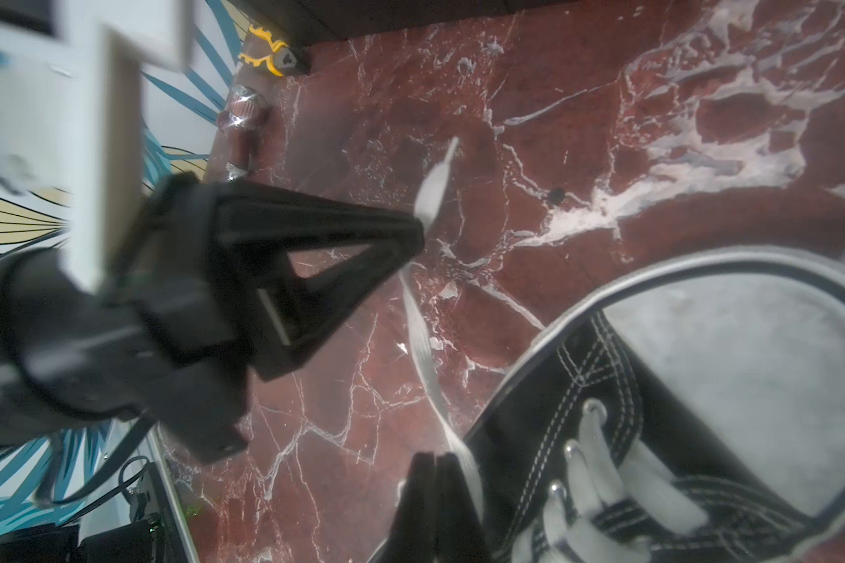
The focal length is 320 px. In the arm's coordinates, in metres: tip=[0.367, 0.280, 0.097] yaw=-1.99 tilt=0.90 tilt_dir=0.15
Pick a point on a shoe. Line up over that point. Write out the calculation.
Shoe: pixel (728, 374)
Where the gripper would land: (506, 439)
Gap right in the picture ≈ 0.075 m
Gap up in the picture ≈ 0.026 m
Picture right, in the arm's axes = (cos(yaw), sin(yaw)) = (cos(-1.99), sin(-1.99)) = (-0.407, -0.913)
Picture up, in the arm's axes = (-sin(yaw), cos(yaw)) = (0.913, -0.407)
Move = gap right * picture right + gap up * picture up = 0.075 * (-0.407, -0.913) + 0.026 * (0.913, -0.407) = (-0.007, -0.079) m
New position = tip + move = (0.367, 0.280) + (-0.007, -0.079) = (0.360, 0.201) m
Distance to move = sqrt((-0.007)^2 + (-0.079)^2) = 0.079 m
Already lined up (within 0.02 m)? 0.079 >= 0.02, so no
